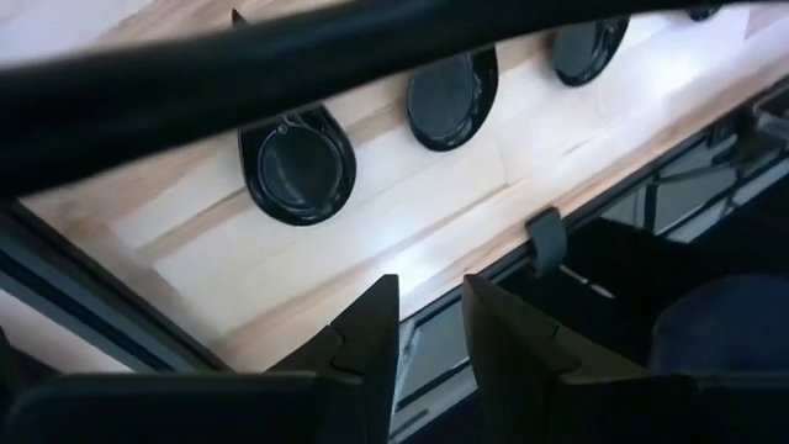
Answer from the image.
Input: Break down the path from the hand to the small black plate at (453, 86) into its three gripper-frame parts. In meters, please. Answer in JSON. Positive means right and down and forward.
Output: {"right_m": 0.016, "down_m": -0.053, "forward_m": 0.106}
